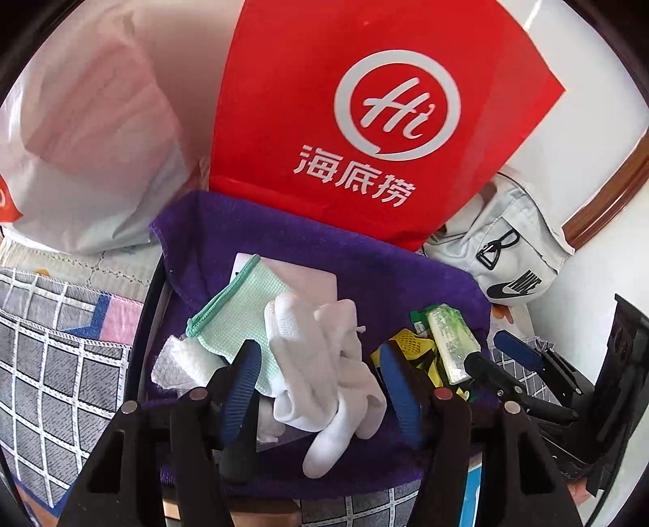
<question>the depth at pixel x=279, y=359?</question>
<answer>4.8in</answer>
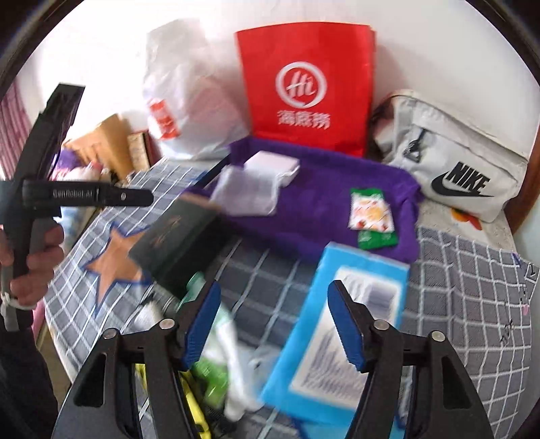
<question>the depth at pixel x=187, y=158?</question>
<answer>17.3in</answer>
